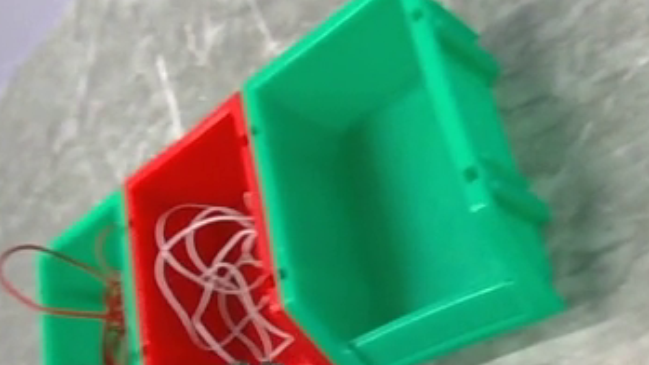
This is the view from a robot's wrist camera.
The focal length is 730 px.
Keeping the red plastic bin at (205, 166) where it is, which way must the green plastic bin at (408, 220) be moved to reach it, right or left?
Left.

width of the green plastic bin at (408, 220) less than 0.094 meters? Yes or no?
No.

